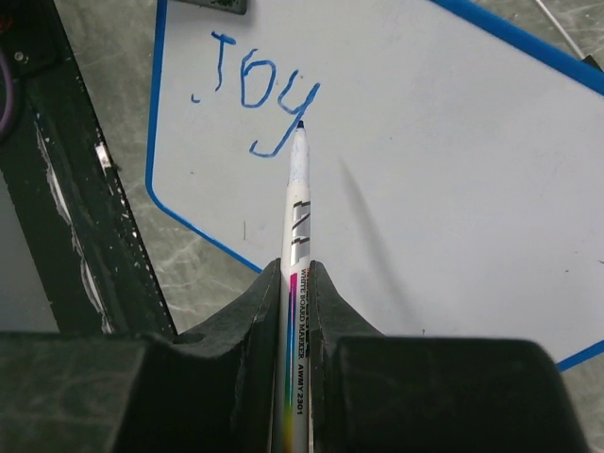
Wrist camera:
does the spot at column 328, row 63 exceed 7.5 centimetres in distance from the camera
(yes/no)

yes

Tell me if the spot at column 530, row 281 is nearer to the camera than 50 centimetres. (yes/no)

yes

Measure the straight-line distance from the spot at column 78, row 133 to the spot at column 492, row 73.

41.9 centimetres

